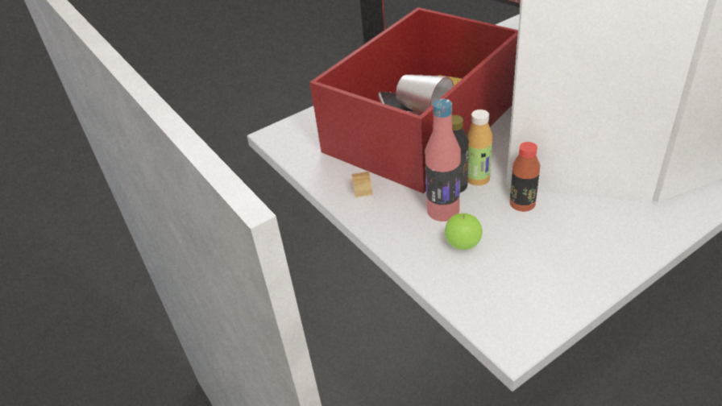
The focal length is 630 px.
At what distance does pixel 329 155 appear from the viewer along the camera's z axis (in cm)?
132.2

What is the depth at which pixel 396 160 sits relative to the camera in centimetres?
119.7

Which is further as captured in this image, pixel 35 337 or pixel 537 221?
pixel 35 337

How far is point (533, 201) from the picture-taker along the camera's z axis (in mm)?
1131

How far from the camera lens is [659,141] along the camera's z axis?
3.429 ft

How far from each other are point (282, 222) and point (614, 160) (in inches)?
52.95

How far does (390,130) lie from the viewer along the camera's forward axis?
115.8 centimetres

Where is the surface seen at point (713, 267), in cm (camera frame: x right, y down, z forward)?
(106.3, 19.3, 189.2)

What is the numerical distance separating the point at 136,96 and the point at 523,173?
2.300 ft

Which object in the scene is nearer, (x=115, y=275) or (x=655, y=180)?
(x=655, y=180)

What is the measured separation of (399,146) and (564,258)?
1.166 ft

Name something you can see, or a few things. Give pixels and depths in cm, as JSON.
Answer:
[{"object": "block", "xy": [362, 184], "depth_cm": 119.3}, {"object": "bottle", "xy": [442, 165], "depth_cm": 105.6}]

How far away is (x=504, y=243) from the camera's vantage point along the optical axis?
3.557 feet

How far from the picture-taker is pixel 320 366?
1.752 metres

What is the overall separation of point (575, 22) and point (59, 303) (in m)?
1.785

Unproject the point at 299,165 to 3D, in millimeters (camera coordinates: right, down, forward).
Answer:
(-128, -78, 1307)

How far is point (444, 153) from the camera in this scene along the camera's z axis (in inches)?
41.13
